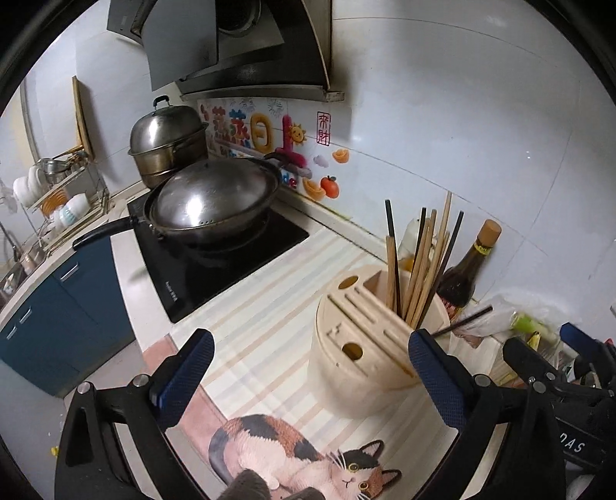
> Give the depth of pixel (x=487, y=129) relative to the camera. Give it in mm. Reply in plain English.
Relative to the camera, pixel (x=487, y=129) sits at a depth of 253mm.
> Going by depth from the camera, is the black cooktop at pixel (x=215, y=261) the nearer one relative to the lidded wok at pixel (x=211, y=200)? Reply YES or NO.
NO
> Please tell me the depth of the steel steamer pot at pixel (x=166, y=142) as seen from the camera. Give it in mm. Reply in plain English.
Relative to the camera, the steel steamer pot at pixel (x=166, y=142) sits at a depth of 546mm.
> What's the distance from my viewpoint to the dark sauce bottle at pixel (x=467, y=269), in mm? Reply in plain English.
The estimated depth of the dark sauce bottle at pixel (x=467, y=269) from the camera is 348mm.
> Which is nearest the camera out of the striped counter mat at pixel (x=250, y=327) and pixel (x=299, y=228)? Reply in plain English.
Between the striped counter mat at pixel (x=250, y=327) and pixel (x=299, y=228), the one closer to the camera is the striped counter mat at pixel (x=250, y=327).
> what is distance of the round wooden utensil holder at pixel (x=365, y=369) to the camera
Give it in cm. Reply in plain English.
From where the picture was taken, the round wooden utensil holder at pixel (x=365, y=369) is about 18.7cm away.
